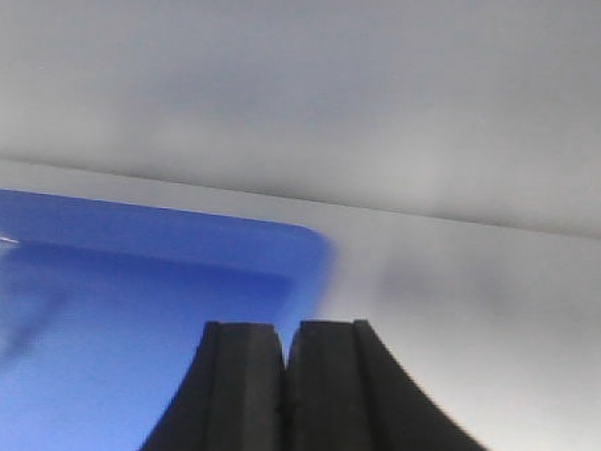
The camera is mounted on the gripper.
- Is the spot at (531, 273) nearer the camera than the spot at (525, 413), or is it the reverse? Answer in JSON.
- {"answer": "spot at (525, 413)"}
- Can you measure the spot at (334, 174) to the spot at (525, 413)? In centimetres, please. A rough figure will do. Answer in JSON.
- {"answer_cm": 28}
- How much farther from the camera is the spot at (334, 174) than the spot at (374, 297)? In centimetres, please. A rough figure will do. Answer in JSON.
- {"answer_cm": 13}
- what is distance of the spot at (305, 141) to the camera
In centimetres, please. A rough figure will do. Answer in JSON.
- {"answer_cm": 56}
